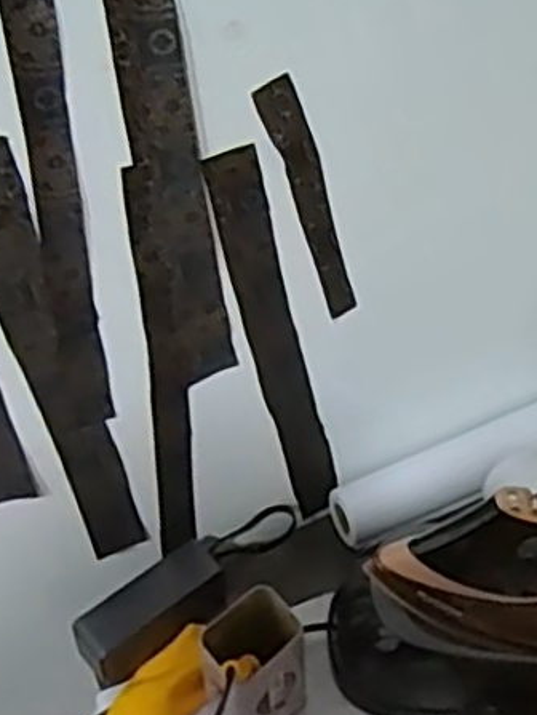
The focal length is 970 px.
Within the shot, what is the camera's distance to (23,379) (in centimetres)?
78.4

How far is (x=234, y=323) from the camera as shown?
32.55 inches

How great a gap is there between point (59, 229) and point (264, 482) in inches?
14.53

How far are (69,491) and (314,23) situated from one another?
1.477 feet

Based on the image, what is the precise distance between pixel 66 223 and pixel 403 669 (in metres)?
0.463

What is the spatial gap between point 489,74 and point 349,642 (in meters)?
0.515

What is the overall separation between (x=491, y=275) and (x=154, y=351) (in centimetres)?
34.3

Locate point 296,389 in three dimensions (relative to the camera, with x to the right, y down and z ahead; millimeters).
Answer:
(28, 28, 916)

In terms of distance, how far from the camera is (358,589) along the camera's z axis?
0.912 meters

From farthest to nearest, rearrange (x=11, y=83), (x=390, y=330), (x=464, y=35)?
(x=390, y=330), (x=464, y=35), (x=11, y=83)

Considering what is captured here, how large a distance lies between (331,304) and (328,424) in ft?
0.480

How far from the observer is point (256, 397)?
0.893 m

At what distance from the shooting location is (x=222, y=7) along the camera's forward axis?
25.08 inches

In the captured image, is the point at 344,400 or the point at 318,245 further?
the point at 344,400

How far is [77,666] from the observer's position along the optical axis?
3.308 ft

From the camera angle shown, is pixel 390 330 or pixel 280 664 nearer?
pixel 280 664

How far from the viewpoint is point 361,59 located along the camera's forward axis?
722mm

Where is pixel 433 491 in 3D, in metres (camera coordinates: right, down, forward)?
(0.169, 0.135, 0.992)

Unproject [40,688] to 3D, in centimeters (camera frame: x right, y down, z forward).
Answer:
(-21.0, 30.9, 100.2)

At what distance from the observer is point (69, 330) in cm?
76.9

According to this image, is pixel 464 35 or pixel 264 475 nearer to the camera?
pixel 464 35

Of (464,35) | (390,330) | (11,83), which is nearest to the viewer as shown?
(11,83)

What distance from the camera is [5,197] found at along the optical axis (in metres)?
0.680
